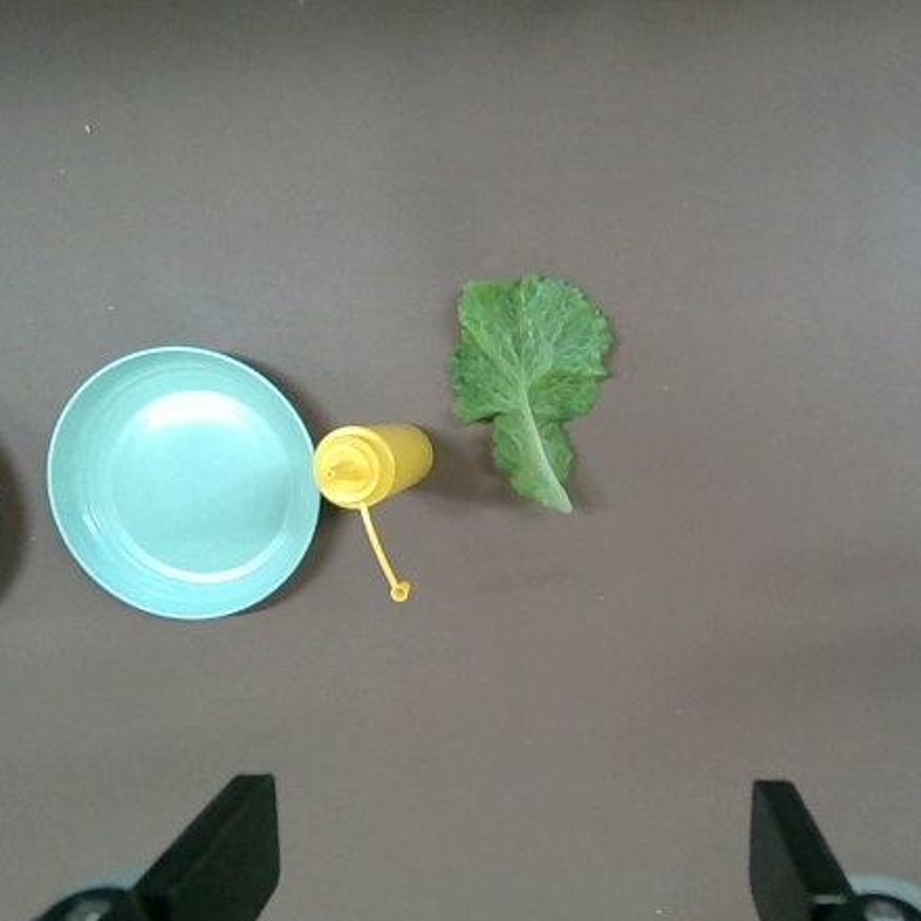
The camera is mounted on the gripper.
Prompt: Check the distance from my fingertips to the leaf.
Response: 44.1 cm

